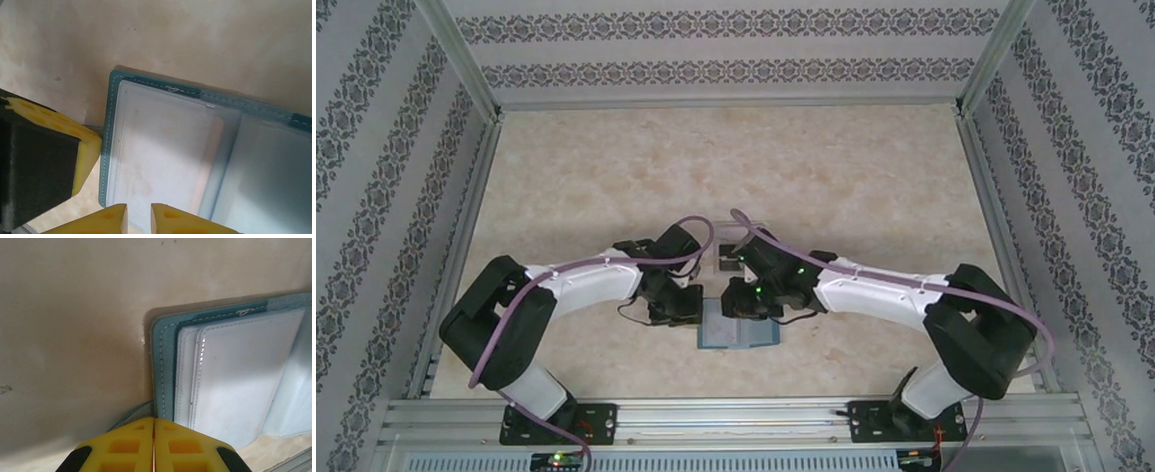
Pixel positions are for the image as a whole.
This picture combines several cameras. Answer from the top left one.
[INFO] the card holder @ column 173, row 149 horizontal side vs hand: right
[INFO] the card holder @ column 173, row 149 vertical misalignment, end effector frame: up by 0.007 m
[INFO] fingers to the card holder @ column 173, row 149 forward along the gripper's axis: 0.039 m
